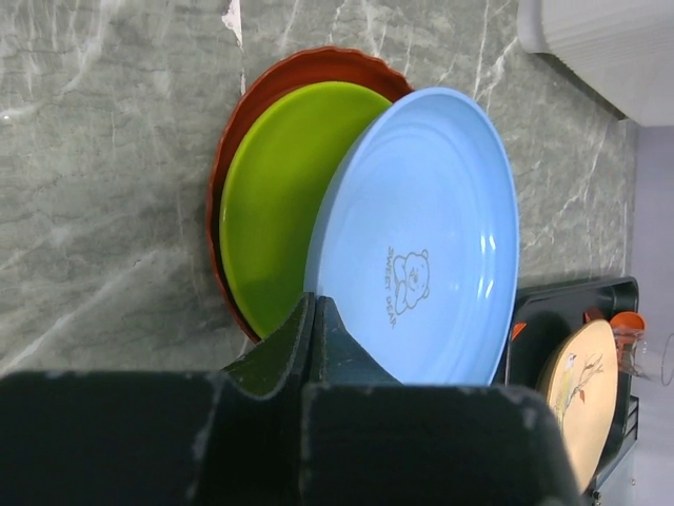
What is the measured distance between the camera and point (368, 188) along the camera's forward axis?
20.5 cm

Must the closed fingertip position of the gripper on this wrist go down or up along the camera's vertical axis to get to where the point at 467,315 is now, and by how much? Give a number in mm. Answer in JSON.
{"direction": "down", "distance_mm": 22}

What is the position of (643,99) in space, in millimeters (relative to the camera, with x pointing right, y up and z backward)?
(309, 156, -409)

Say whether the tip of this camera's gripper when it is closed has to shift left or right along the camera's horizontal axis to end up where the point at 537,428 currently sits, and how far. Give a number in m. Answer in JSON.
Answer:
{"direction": "right", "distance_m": 0.021}

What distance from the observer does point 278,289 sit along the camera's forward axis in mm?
201

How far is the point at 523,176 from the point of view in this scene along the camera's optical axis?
373 mm

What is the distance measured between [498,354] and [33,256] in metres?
0.26

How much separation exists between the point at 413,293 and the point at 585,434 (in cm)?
38.9

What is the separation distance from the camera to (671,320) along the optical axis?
59.7 cm

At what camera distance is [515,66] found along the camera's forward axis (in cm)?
34.8

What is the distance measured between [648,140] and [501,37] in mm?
388

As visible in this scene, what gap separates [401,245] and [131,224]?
13.7 cm

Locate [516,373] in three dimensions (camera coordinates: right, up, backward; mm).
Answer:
(173, -113, -392)

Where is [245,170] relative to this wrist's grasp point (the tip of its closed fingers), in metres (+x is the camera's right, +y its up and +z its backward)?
(-0.033, 0.055, -0.032)

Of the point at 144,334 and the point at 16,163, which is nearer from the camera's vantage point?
the point at 16,163

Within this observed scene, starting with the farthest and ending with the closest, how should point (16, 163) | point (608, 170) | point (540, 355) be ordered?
point (608, 170)
point (540, 355)
point (16, 163)

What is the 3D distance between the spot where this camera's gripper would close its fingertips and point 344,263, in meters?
0.06

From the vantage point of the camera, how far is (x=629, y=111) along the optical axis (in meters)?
0.45

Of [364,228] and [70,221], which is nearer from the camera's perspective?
[70,221]

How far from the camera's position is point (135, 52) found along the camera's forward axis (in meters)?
0.17

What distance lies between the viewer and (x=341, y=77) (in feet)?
0.71

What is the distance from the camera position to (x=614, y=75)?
1.190 feet

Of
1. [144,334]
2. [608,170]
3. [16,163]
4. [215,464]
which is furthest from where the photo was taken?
[608,170]

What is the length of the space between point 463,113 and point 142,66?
160mm

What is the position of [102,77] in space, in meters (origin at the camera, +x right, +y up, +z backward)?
(-0.092, 0.070, -0.161)

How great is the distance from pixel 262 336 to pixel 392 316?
76 millimetres

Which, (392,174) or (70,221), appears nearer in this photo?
(70,221)
